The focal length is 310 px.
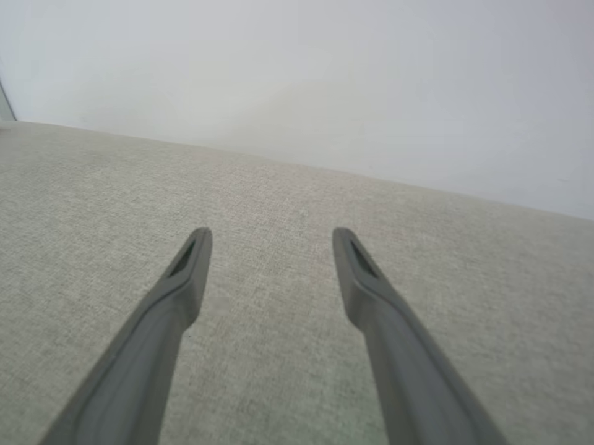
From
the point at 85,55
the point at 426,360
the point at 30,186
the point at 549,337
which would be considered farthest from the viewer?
the point at 85,55

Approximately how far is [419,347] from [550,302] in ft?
0.469

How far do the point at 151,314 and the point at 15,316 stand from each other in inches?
4.35

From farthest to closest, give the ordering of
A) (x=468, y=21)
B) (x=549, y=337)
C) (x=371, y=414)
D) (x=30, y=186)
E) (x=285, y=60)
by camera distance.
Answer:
(x=285, y=60) → (x=468, y=21) → (x=30, y=186) → (x=549, y=337) → (x=371, y=414)

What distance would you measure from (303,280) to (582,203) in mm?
472

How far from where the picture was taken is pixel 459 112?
419mm

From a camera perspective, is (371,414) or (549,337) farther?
(549,337)

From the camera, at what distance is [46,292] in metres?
0.137

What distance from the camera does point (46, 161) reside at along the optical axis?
0.267 metres

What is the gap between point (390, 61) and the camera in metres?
0.411

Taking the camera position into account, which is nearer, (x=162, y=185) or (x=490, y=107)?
(x=162, y=185)

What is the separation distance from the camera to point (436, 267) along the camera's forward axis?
17.9 cm

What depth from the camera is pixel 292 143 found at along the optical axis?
20.04 inches

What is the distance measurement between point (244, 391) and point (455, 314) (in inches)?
4.14

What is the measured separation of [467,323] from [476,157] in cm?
36.7

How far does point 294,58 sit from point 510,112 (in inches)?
11.71

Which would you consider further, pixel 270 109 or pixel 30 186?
pixel 270 109

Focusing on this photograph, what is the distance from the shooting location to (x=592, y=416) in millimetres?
114

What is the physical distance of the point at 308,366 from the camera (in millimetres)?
120

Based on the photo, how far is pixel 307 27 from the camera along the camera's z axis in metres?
0.417

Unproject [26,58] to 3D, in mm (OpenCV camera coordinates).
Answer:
(-603, -370, 591)

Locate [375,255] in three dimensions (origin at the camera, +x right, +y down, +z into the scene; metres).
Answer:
(0.046, 0.020, 0.183)

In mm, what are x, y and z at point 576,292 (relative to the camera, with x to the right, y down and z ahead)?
(153, 38, 172)
